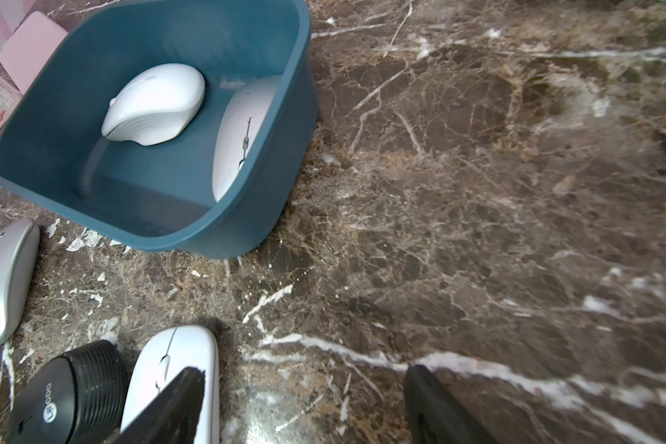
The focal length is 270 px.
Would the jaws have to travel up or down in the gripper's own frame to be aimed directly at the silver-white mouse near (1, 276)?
For pointing at the silver-white mouse near (1, 276), the required vertical shift in the tool frame is down.
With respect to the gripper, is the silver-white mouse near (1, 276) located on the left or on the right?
Looks like left.
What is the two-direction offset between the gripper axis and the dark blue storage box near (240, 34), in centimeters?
You'd move 4.6 cm to the left and 12.0 cm up.
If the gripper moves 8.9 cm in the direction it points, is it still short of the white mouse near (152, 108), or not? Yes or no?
Yes.
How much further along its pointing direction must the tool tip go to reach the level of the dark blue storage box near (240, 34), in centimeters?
Looks like 17.2 cm.
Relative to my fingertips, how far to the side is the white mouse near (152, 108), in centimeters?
Roughly 12.6 cm to the left.
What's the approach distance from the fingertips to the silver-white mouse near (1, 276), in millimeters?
120 mm from the fingertips.
